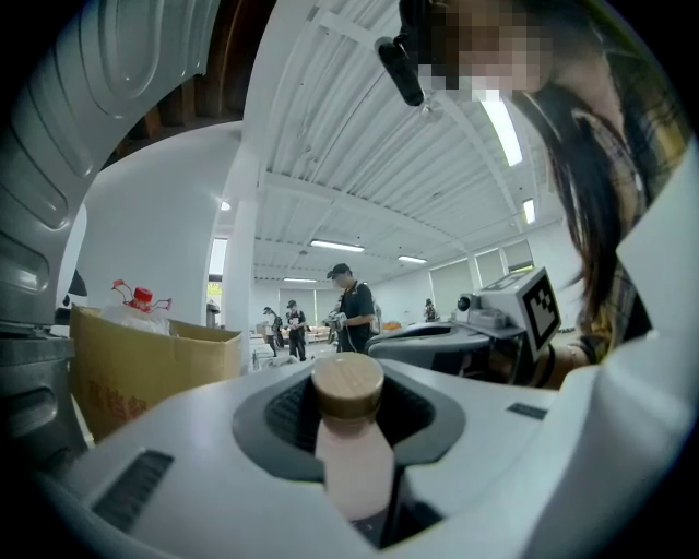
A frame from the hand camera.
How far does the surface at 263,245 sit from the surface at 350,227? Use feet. roughly 6.5 ft
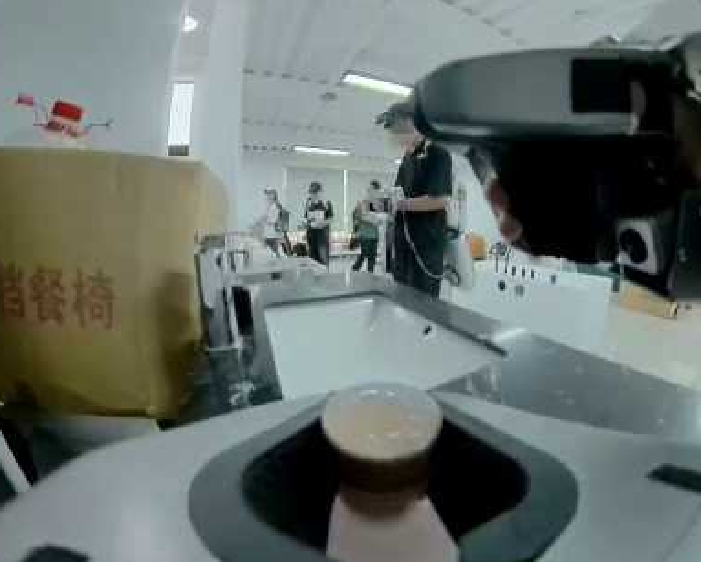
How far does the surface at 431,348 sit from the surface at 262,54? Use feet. roughly 11.4 ft
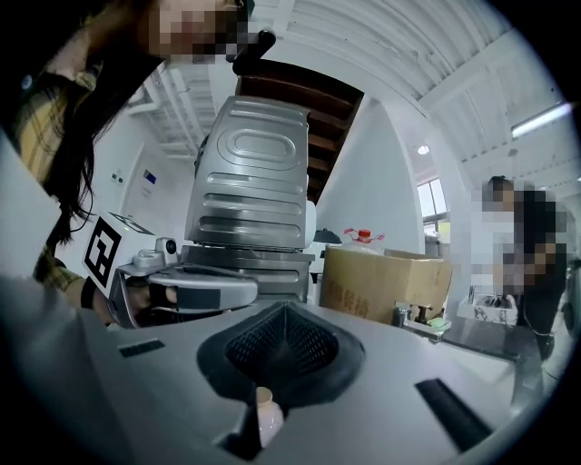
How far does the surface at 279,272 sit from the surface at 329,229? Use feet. roughly 4.3 ft
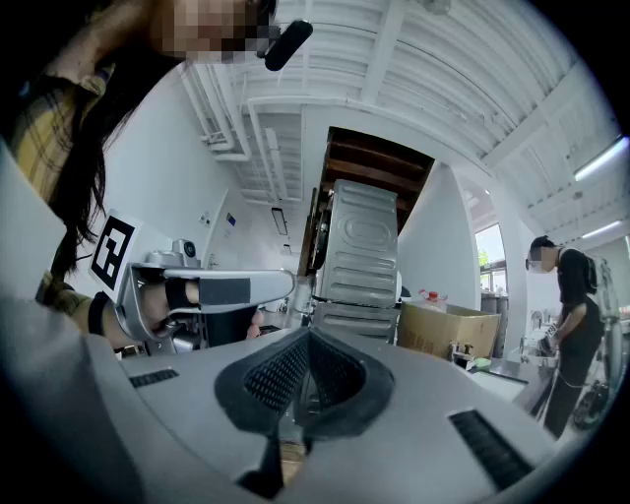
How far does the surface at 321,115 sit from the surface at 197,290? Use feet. roughly 5.2 ft
